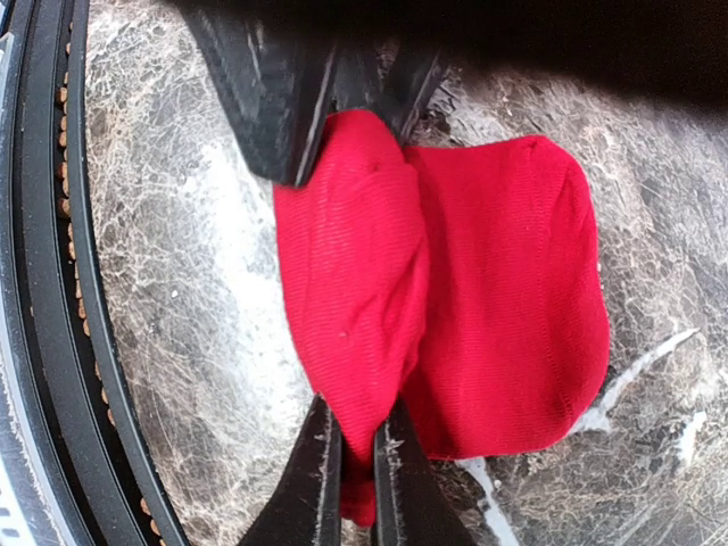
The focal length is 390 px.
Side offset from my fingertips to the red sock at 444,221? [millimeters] 21 mm to the right
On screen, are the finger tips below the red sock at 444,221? yes
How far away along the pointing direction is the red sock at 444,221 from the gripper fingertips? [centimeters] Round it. 4 cm
